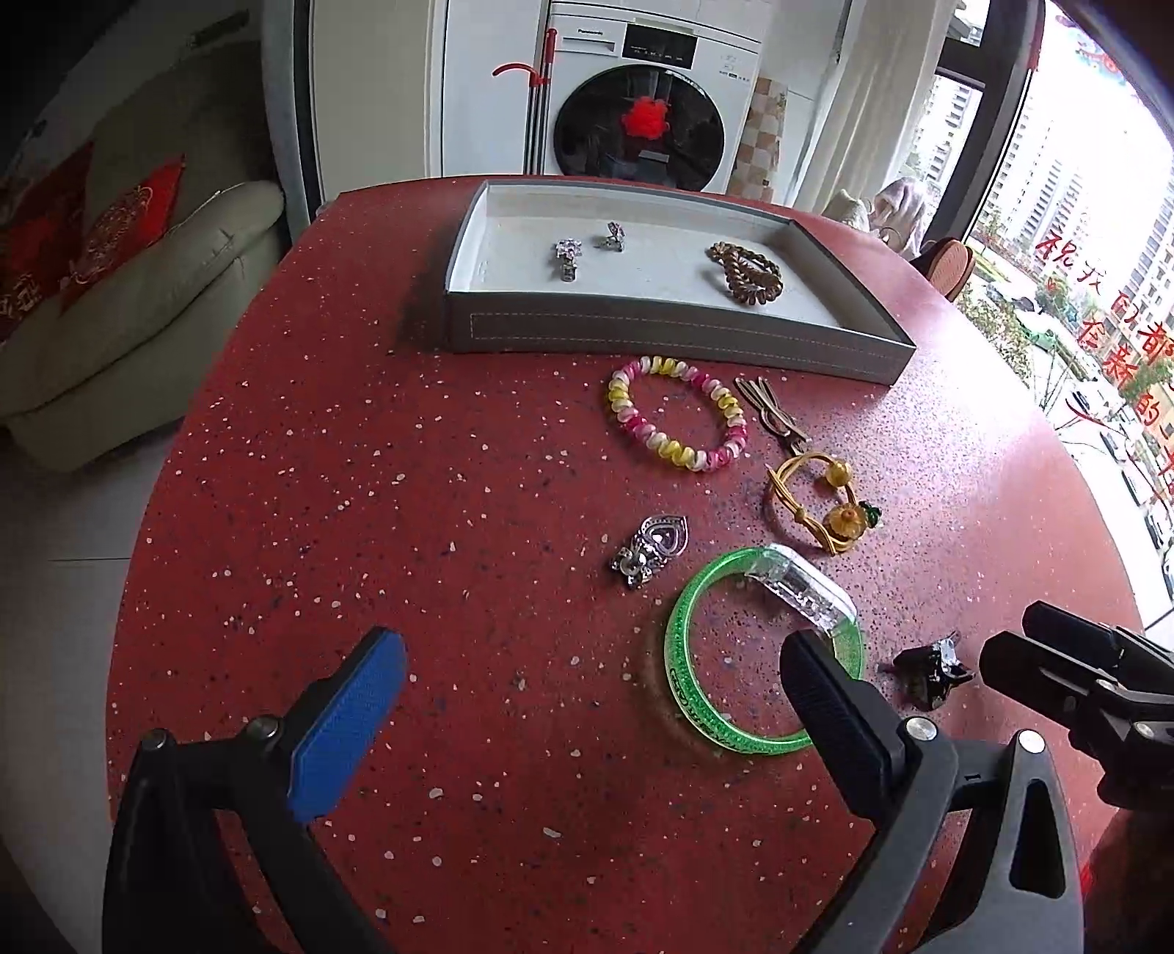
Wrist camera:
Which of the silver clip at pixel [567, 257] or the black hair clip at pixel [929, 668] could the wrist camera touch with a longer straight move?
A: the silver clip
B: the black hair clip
A
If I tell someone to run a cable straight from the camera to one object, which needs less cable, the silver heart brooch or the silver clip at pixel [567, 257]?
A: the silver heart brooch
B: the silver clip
A
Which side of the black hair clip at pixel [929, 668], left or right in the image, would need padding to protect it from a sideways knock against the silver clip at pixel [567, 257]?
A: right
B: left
B
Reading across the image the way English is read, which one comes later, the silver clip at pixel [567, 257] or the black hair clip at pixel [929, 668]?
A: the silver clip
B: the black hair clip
B
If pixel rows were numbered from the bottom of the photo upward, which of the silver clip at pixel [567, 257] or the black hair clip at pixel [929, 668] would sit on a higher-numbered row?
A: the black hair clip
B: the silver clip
B
